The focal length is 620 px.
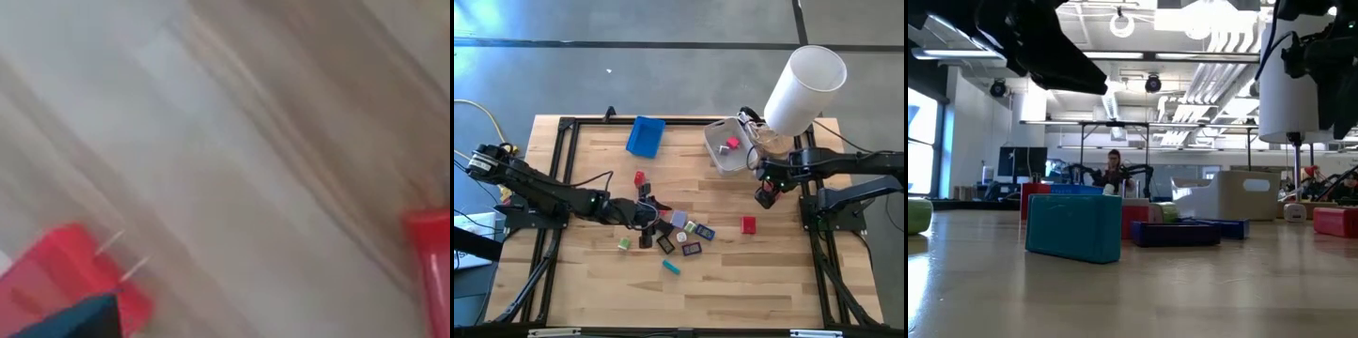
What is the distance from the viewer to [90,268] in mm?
223

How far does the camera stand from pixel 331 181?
234 mm

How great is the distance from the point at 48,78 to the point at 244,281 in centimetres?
10.7

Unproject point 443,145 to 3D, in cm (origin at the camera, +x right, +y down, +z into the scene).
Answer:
(8.4, -0.9, 22.9)

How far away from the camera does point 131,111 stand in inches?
9.48

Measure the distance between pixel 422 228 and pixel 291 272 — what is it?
5.6 centimetres

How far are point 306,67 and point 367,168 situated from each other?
4.5 centimetres

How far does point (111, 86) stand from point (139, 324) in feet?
0.299

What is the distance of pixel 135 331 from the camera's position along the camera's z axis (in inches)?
9.51

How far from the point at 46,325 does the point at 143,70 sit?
0.160 m

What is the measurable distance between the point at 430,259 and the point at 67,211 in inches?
5.41

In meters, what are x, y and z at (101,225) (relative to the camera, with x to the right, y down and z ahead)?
(-0.047, 0.022, 0.243)

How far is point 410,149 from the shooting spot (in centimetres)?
23.0

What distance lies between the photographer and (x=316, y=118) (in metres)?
0.234

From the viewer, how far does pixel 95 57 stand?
241 mm

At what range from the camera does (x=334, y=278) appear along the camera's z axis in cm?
23.5

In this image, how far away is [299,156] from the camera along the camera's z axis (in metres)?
0.235

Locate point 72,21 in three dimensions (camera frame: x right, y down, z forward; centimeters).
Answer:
(-5.6, -5.5, 24.2)
